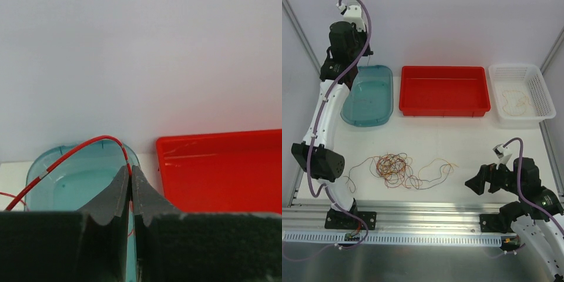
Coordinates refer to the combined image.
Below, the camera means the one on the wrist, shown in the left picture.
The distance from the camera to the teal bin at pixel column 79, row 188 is 553mm.
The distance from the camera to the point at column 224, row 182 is 574mm.
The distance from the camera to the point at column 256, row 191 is 565mm.
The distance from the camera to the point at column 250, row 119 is 544mm.
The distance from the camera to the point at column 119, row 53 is 350mm.
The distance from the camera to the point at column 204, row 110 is 495mm.
